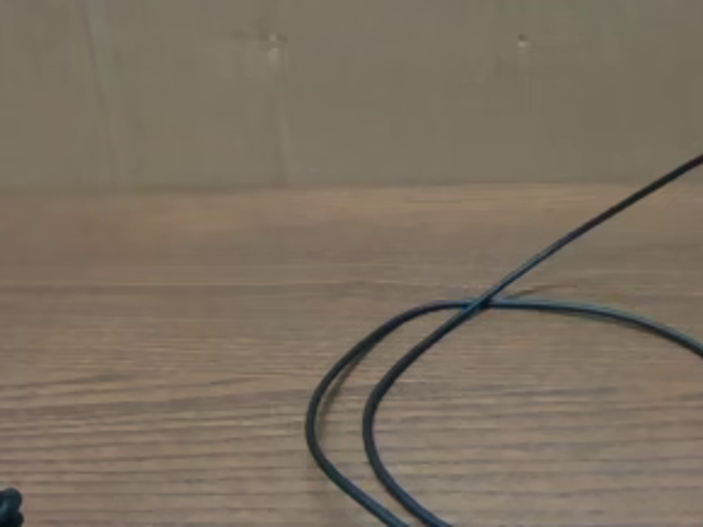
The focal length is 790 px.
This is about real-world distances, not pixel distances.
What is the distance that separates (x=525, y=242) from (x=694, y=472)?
0.22 metres

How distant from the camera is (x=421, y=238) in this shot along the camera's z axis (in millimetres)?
559

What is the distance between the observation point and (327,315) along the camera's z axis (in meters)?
0.49

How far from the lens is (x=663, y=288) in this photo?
46.9 cm

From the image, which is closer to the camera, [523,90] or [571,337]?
[571,337]

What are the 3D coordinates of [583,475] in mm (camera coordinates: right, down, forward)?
(102, 93, 348)

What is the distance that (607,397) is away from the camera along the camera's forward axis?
390 mm

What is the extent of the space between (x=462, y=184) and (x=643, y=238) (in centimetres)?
15.8

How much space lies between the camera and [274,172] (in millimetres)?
654

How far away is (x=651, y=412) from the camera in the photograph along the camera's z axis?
37.8 cm

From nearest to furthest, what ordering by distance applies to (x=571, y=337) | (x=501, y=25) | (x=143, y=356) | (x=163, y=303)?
(x=571, y=337) → (x=143, y=356) → (x=163, y=303) → (x=501, y=25)

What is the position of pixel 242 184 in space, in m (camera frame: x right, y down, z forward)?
(-0.091, -0.067, 0.664)

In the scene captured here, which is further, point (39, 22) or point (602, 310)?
point (39, 22)

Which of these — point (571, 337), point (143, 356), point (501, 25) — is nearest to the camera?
point (571, 337)

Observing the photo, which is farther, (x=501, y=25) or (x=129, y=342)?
(x=501, y=25)

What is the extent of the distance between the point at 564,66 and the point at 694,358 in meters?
0.26

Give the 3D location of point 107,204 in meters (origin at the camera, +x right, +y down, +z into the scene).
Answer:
(-0.207, -0.051, 0.674)

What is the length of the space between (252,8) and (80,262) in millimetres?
229

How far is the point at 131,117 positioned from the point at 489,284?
0.34 meters

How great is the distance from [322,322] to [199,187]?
0.25 meters

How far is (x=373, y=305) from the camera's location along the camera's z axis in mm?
489

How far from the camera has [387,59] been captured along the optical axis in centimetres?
59.1

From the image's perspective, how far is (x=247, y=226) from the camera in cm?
60.6
